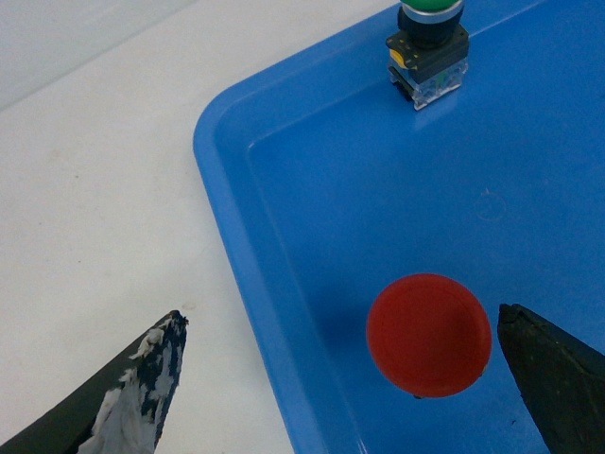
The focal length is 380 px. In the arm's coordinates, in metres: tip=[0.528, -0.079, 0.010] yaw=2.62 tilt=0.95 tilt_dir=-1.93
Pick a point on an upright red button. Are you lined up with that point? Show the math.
Upright red button: pixel (429, 335)
Spot straight below the gripper: (358, 332)
Error right in the image ≈ 0.022 m
Error up in the image ≈ -0.001 m
Image right, in the arm's axes = (cos(yaw), sin(yaw)) = (cos(2.62), sin(2.62)) = (-0.867, 0.498)
Image up, in the arm's axes = (-sin(yaw), cos(yaw)) = (-0.498, -0.867)
Move = error right × image right + error up × image up = 0.022 × (-0.867, 0.498) + (-0.001) × (-0.498, -0.867) = (-0.019, 0.012) m
New position = tip + move = (0.528, -0.079) + (-0.019, 0.012) = (0.509, -0.067) m
Length of the move = √((-0.019)² + 0.012²) = 0.022 m
Lined up (within 0.02 m)? 0.022 ≥ 0.02, so no
